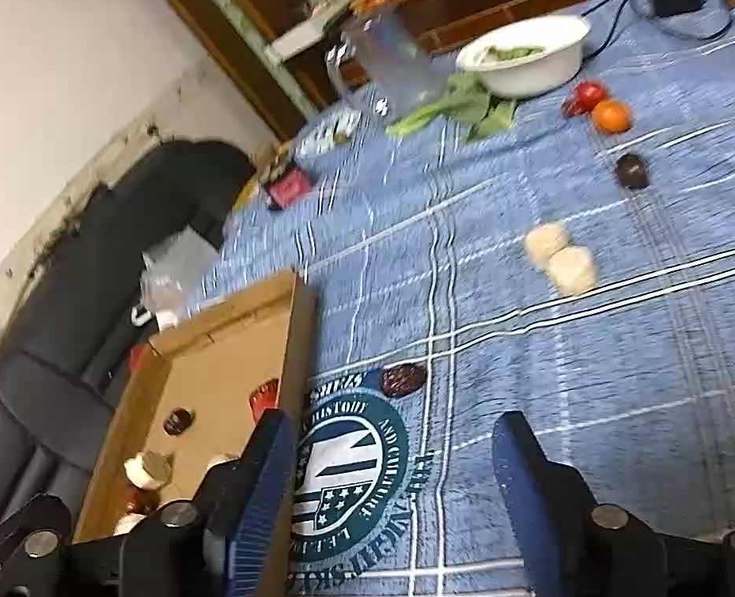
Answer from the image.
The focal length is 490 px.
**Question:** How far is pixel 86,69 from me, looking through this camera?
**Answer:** 52.4 in

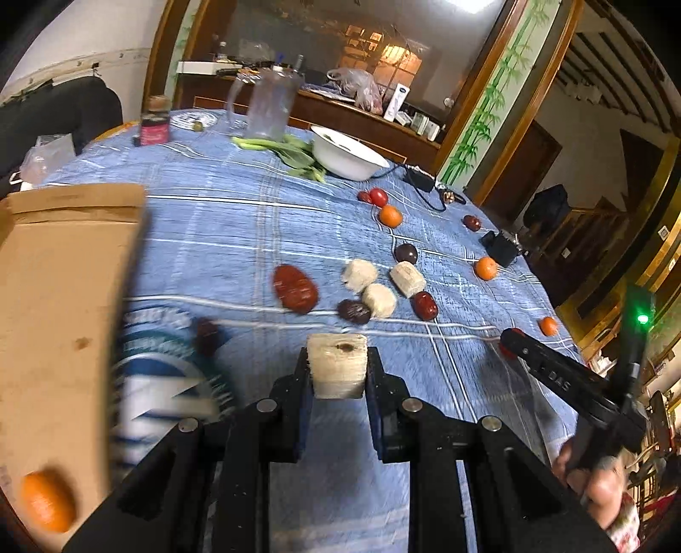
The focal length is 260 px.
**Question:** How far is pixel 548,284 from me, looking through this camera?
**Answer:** 93.6 in

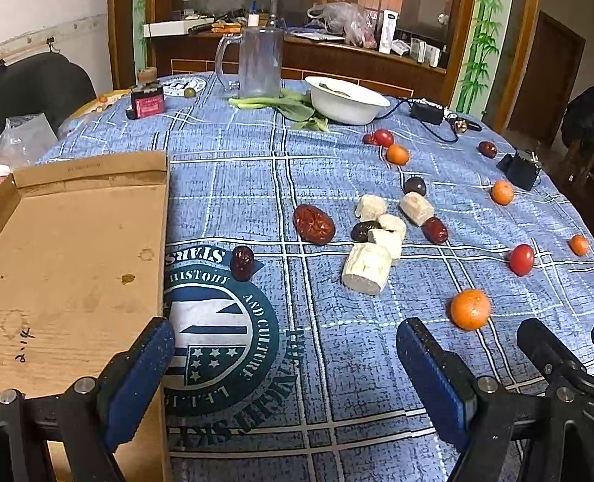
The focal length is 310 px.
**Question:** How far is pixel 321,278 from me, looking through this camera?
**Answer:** 9.4 in

